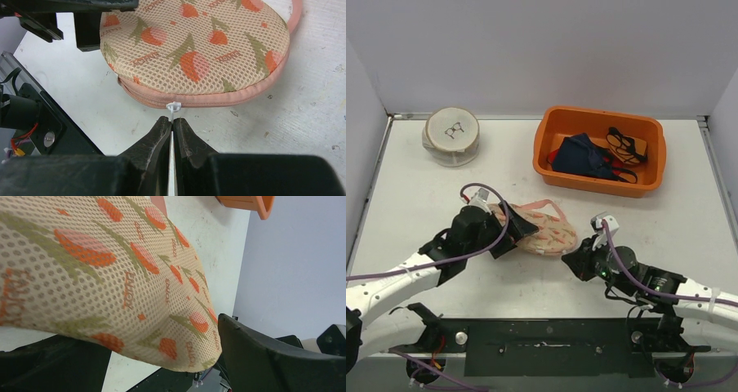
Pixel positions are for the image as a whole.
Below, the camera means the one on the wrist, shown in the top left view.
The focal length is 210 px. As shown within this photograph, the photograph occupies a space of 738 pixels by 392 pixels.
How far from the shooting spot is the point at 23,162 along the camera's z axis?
0.033 m

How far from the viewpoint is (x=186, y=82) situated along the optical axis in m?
0.145

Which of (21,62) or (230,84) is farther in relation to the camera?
(21,62)

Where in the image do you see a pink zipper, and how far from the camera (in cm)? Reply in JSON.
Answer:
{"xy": [223, 99], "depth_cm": 14.4}

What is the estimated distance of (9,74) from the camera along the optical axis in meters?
0.497

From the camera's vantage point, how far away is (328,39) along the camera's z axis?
0.221 m

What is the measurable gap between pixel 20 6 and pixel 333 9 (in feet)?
0.987

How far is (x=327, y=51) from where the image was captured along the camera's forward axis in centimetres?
21.9

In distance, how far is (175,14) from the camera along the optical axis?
0.185 m

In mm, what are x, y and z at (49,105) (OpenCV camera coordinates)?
(-250, 16, 415)

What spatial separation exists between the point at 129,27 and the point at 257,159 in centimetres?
16.6

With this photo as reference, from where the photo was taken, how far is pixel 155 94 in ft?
0.471

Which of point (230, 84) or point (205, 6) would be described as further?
point (205, 6)

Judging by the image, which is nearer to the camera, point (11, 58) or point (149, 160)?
point (149, 160)

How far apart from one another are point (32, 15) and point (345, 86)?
0.290 meters

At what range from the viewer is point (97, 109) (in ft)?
1.168

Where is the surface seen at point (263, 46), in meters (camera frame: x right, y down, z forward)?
(0.072, -0.041, 0.162)

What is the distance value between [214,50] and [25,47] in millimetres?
573
